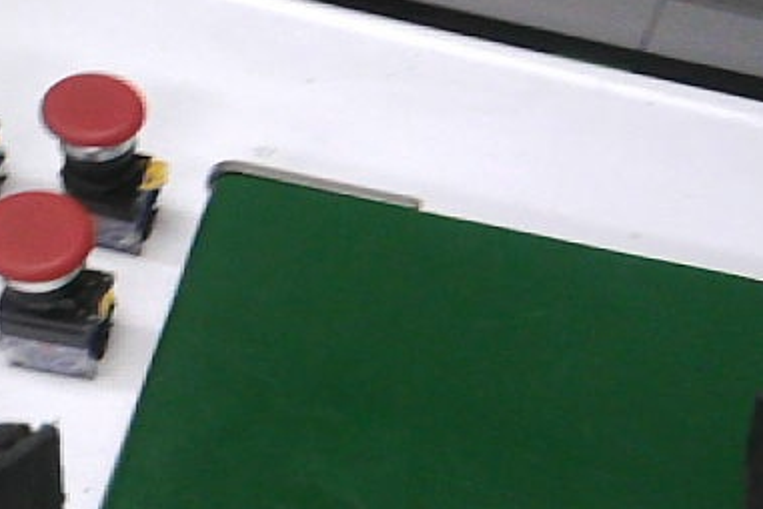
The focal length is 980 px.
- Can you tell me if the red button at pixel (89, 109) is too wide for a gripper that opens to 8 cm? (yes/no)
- No
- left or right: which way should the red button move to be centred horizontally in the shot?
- Right
